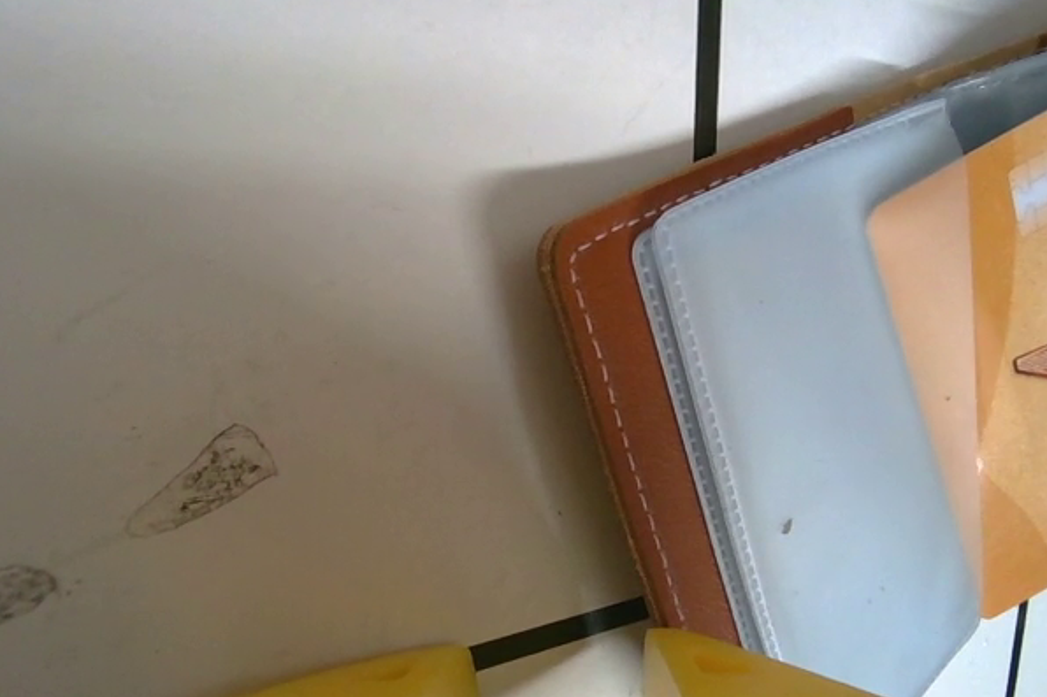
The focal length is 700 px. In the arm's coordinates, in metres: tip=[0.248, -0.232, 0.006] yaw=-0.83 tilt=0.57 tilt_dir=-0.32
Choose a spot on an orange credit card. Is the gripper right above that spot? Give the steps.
Orange credit card: pixel (979, 387)
Spot straight below the gripper: (539, 650)
Offset right in the picture ≈ 0.069 m
Offset up in the picture ≈ 0.033 m
Picture right, in the arm's axes = (cos(yaw), sin(yaw)) = (cos(-0.83), sin(-0.83)) = (0.675, -0.738)
Picture up, in the arm's axes = (-sin(yaw), cos(yaw)) = (0.738, 0.675)
Move = offset right × picture right + offset up × picture up = 0.069 × (0.675, -0.738) + 0.033 × (0.738, 0.675) = (0.071, -0.029) m
Target = tip + move = (0.248, -0.232) + (0.071, -0.029) = (0.319, -0.261) m
Distance to move = √(0.071² + (-0.029)²) = 0.077 m
Lined up (within 0.02 m)? 0.077 ≥ 0.02, so no
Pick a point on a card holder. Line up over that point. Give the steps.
Card holder: pixel (603, 387)
Spot straight below the gripper: (539, 650)
Offset right in the picture ≈ 0.003 m
Offset up in the picture ≈ 0.038 m
Picture right, in the arm's axes = (cos(yaw), sin(yaw)) = (cos(-0.83), sin(-0.83)) = (0.675, -0.738)
Picture up, in the arm's axes = (-sin(yaw), cos(yaw)) = (0.738, 0.675)
Move = offset right × picture right + offset up × picture up = 0.003 × (0.675, -0.738) + 0.038 × (0.738, 0.675) = (0.030, 0.023) m
Target = tip + move = (0.248, -0.232) + (0.030, 0.023) = (0.278, -0.209) m
Distance to move = √(0.030² + 0.023²) = 0.038 m
Lined up already (within 0.02 m)? 0.038 ≥ 0.02, so no
